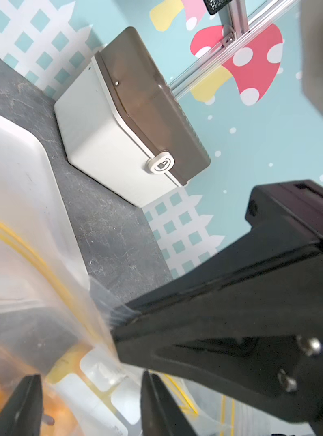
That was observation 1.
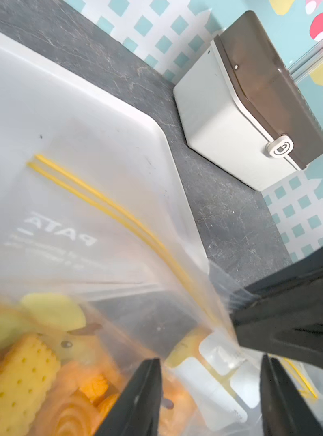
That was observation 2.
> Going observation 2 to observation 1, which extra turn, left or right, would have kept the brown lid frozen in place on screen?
left
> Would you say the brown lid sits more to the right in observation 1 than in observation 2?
no
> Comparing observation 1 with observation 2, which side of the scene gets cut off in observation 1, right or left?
left
